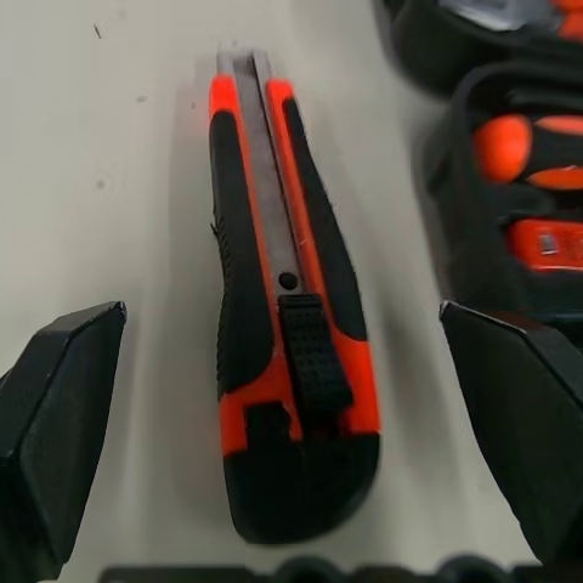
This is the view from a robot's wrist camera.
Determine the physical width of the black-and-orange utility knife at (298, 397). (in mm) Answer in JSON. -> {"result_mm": 33}
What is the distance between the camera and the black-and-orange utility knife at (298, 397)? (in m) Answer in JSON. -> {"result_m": 0.105}
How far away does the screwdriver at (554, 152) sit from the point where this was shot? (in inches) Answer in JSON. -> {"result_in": 5.8}
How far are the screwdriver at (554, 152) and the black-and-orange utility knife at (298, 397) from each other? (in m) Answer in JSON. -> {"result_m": 0.115}
